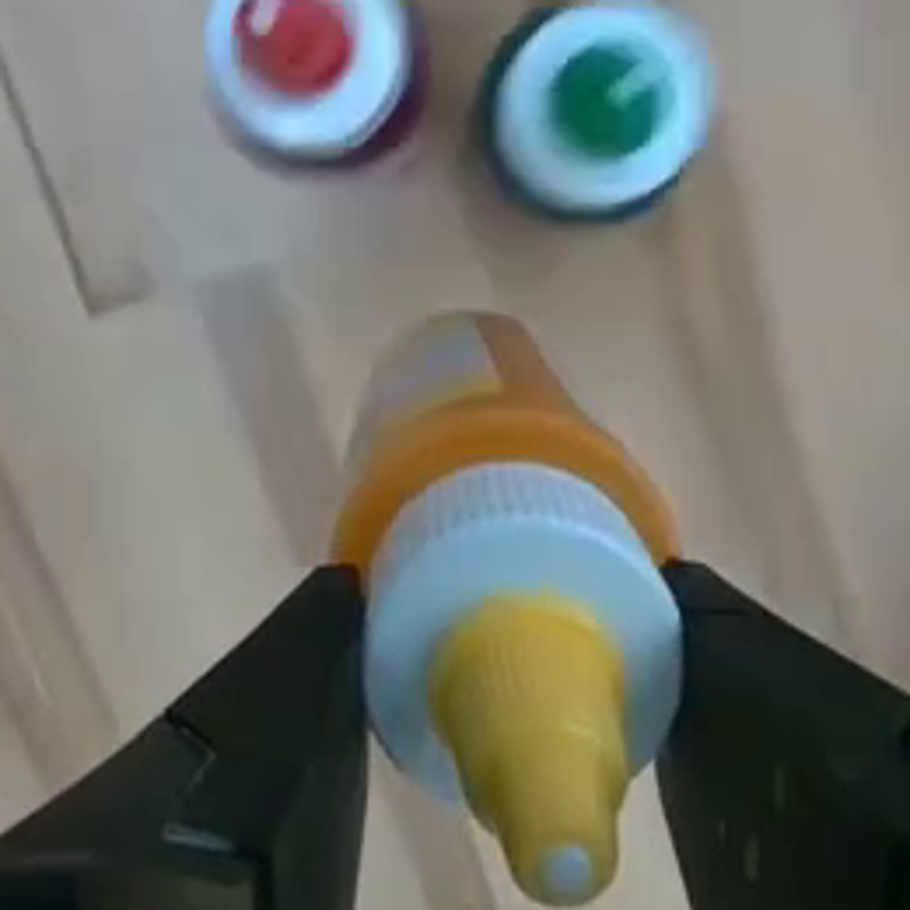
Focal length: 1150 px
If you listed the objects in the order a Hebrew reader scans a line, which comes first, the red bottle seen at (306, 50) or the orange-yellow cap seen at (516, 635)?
the orange-yellow cap

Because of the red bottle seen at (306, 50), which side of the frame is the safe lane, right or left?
right

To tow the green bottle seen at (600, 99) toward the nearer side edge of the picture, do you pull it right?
yes

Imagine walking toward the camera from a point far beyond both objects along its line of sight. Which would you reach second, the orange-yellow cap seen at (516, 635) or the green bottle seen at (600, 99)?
the orange-yellow cap

